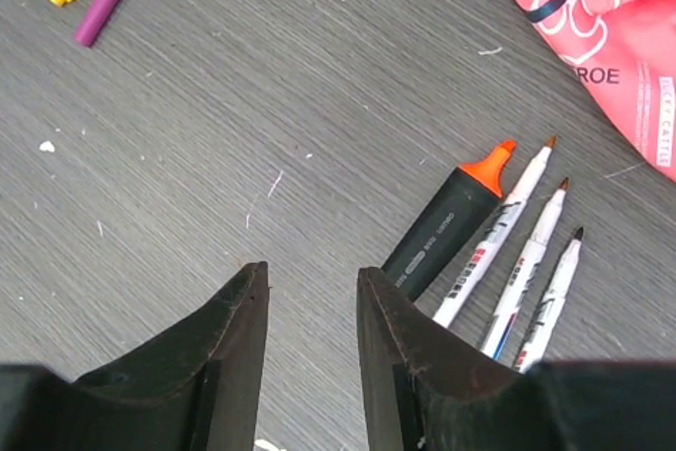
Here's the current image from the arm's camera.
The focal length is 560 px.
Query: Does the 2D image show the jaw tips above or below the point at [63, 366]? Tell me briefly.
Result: The jaw tips appear above the point at [63, 366] in the 2D image.
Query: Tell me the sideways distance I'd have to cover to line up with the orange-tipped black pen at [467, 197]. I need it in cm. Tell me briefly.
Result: I'd say 7.6 centimeters right.
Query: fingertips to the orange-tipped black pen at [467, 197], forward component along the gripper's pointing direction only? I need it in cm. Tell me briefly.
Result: Something like 10.2 centimeters.
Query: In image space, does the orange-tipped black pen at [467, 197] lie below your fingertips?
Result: No.
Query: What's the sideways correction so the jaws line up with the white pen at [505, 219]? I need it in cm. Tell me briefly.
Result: Something like 9.6 centimeters right.
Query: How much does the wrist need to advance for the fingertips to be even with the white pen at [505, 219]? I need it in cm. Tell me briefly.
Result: 9.5 centimeters ahead.
